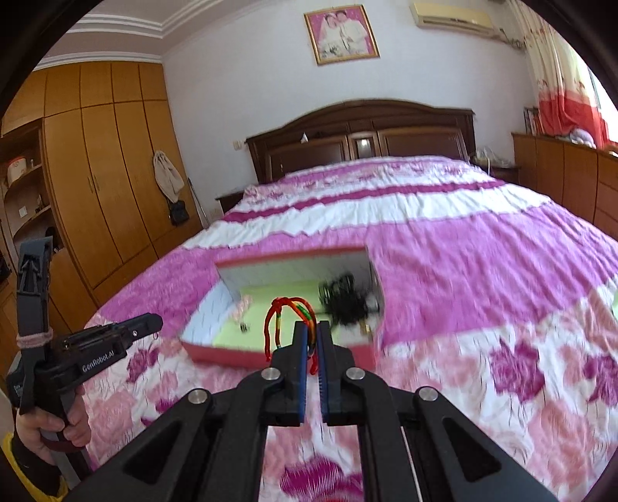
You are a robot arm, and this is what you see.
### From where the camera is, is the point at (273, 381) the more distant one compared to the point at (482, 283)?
no

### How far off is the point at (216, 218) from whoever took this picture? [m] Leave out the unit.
2.48

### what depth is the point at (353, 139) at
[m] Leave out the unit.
1.70

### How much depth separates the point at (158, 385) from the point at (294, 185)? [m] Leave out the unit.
1.22

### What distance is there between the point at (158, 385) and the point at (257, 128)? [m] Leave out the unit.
2.21

